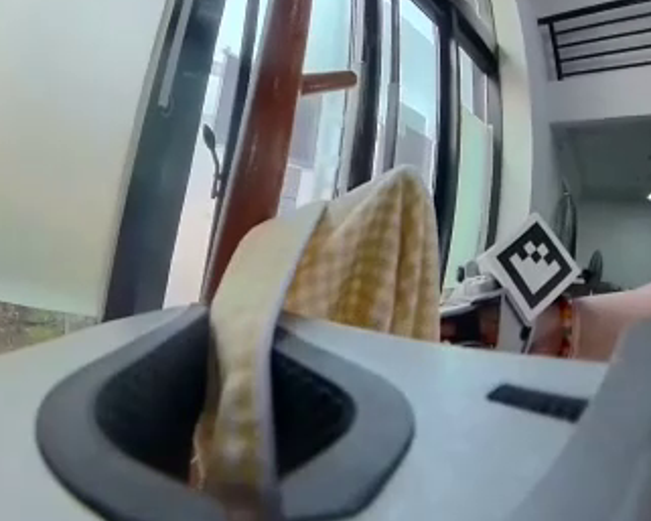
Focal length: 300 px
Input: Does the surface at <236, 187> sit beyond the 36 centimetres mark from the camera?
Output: no
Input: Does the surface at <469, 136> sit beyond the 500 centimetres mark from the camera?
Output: no
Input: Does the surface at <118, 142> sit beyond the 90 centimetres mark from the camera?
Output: no
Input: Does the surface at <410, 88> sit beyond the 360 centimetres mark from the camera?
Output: no
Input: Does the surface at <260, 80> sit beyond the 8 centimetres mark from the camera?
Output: yes
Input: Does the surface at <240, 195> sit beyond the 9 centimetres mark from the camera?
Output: yes
